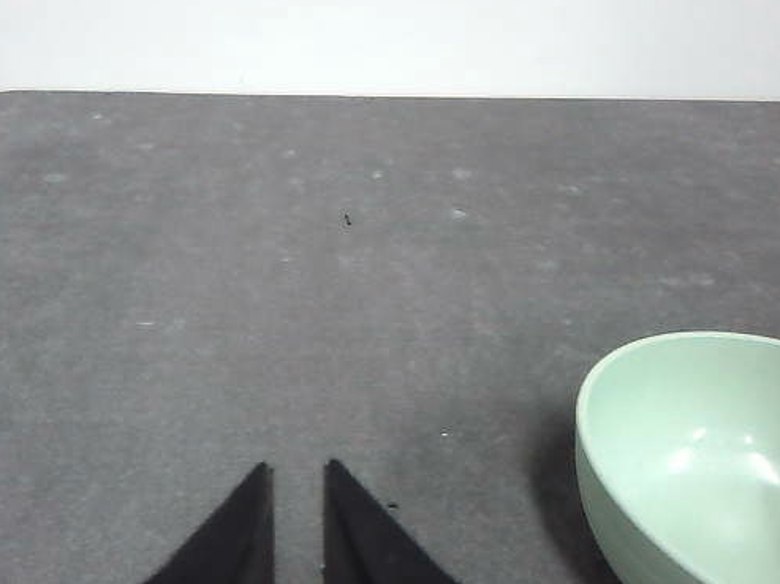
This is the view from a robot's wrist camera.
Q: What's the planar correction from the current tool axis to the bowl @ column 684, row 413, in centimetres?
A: right 15, then down 6
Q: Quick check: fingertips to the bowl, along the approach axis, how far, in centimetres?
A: 14
